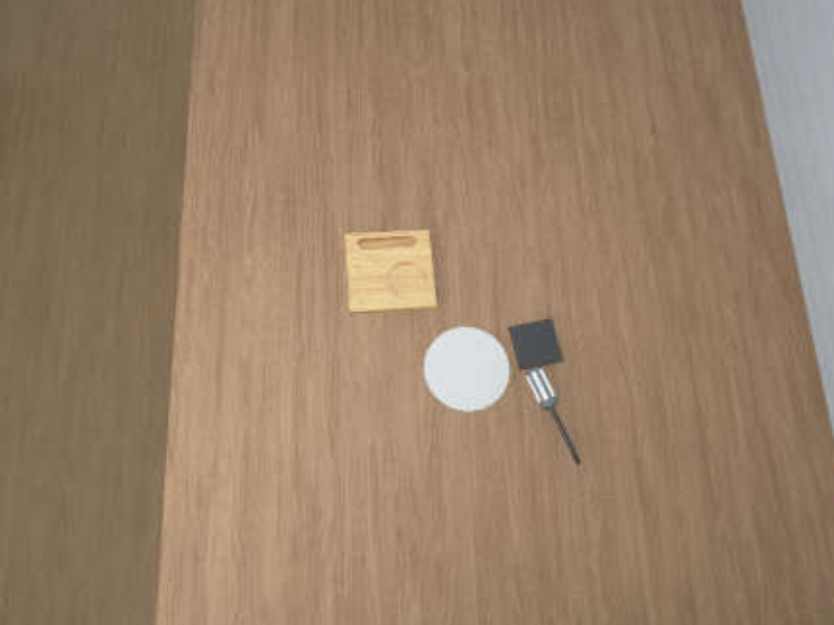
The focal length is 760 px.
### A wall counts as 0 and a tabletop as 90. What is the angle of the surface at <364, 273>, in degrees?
89°.

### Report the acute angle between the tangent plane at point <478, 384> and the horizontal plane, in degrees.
0°.

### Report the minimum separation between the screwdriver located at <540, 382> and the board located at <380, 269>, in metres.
0.128 meters.

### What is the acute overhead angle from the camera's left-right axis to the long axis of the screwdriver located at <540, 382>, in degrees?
66°.

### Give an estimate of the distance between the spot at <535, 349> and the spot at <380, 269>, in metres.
0.203 meters.

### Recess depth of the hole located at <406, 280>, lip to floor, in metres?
0.006 meters.

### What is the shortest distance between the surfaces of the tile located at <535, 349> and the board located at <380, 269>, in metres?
0.088 meters.

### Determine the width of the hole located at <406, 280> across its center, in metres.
0.047 meters.

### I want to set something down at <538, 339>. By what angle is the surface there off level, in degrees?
0°.

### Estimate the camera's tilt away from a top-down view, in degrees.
18°.

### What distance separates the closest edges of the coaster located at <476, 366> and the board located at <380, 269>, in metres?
0.030 meters.

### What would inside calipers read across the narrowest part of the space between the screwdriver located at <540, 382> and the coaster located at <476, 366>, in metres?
0.019 meters.

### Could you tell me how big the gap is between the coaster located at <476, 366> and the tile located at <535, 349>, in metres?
0.011 meters.

